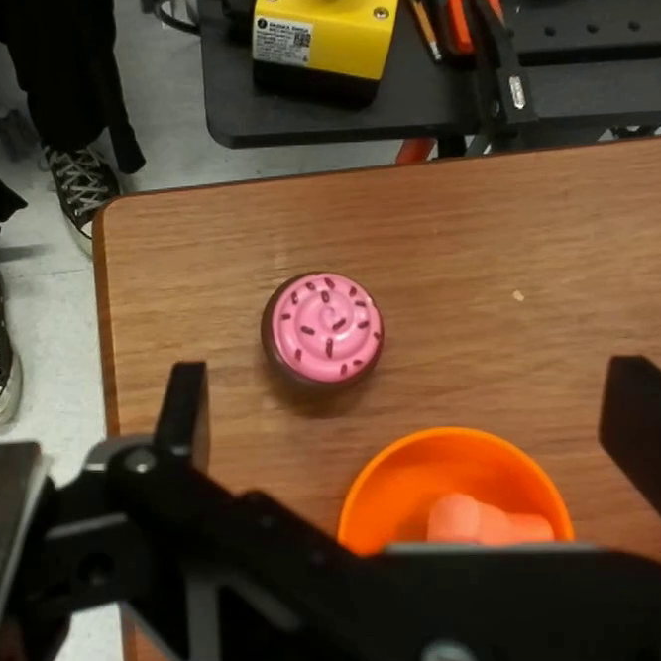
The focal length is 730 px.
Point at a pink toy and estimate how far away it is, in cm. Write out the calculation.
Pixel: (320, 320)
Edge pixels: (262, 329), (383, 329)
Size in the image = 383 − 262 = 121 px
True size ≈ 4.9 cm
Depth = focal length × true size / size in the image = 730 × 4.9 / 121 = 29.6 cm
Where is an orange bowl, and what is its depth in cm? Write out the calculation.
Pixel: (443, 462)
Edge pixels: (348, 495), (550, 480)
Size in the image = √((550 − 348)² + (495 − 480)²) = 203 px
True size ≈ 7.7 cm
Depth = focal length × true size / size in the image = 730 × 7.7 / 203 = 27.7 cm
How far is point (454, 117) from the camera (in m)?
0.421
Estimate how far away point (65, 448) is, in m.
1.048
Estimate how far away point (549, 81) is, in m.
0.429
